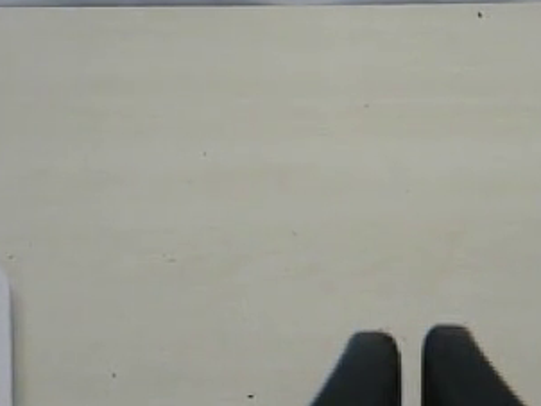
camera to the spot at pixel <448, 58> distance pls About 60.8 centimetres from the camera.
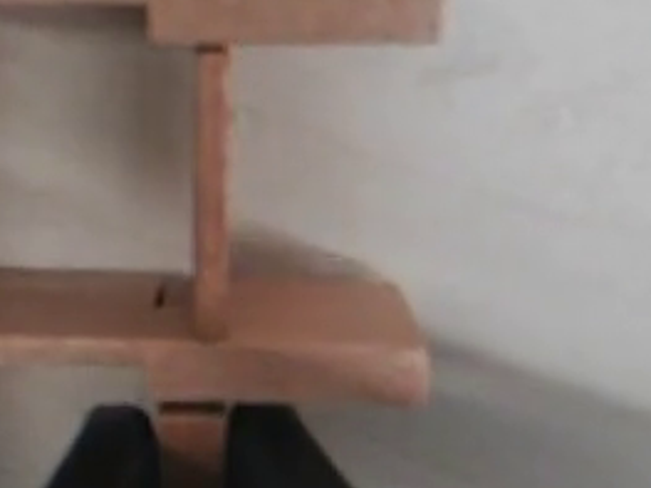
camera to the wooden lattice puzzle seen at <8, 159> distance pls About 13.1 centimetres from the camera.
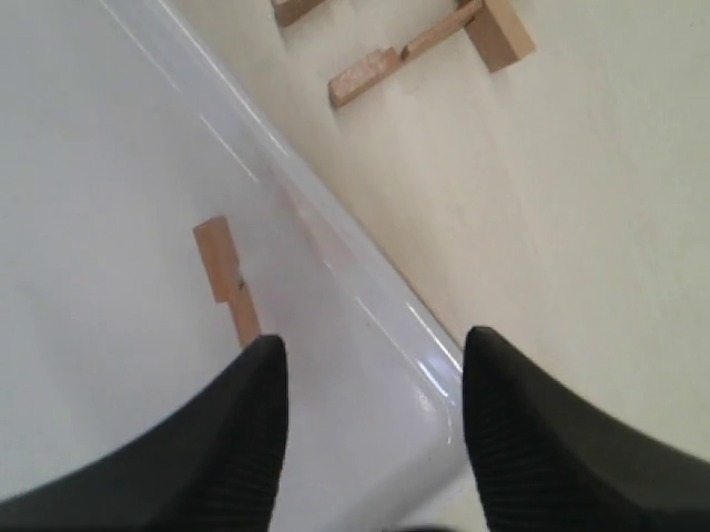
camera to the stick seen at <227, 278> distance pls About 17.7 centimetres from the camera.
